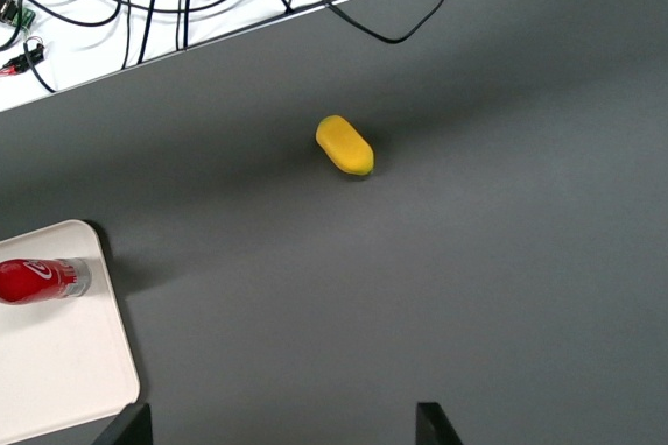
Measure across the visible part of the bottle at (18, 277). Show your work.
Real span ~ 4.9 cm
Endpoints: (18, 259), (18, 303)
Apparent span = 303 - 259 = 44 px
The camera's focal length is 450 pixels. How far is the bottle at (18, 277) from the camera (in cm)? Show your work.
Depth = focal length * real span / apparent span = 450 * 4.9 / 44 = 50.1 cm
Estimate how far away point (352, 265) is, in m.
0.583
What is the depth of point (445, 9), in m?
0.579
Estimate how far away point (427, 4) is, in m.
0.581
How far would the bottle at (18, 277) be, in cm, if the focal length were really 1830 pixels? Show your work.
Depth = focal length * real span / apparent span = 1830 * 4.9 / 44 = 203.8 cm
